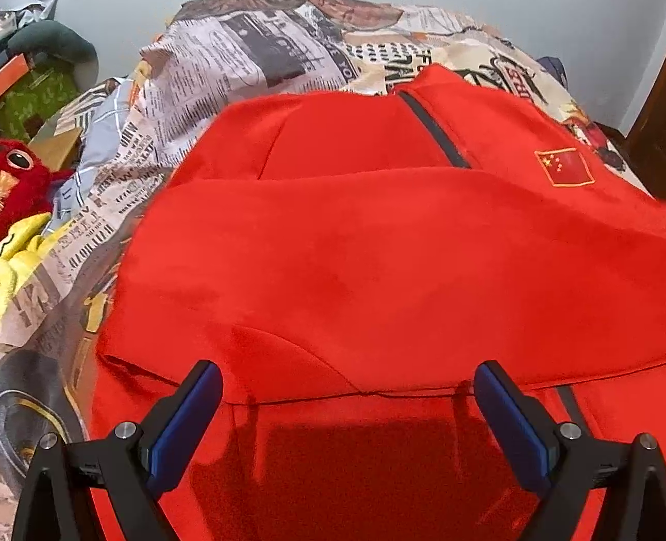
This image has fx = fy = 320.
* **point <439, 512> distance to camera:** 10 centimetres
* **line length the bed at <265, 57> to the red jacket at <399, 274>:** 35 centimetres
* **camera range to the red jacket at <399, 274>:** 17 centimetres
